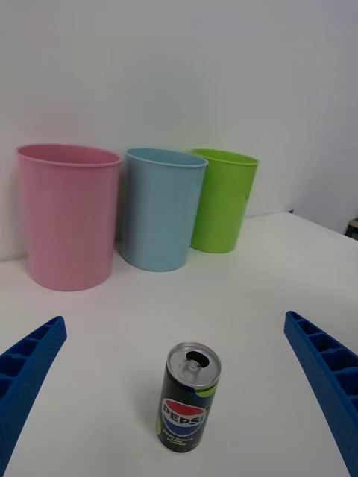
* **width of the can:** 48 mm
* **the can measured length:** 112 mm
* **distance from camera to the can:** 262 mm
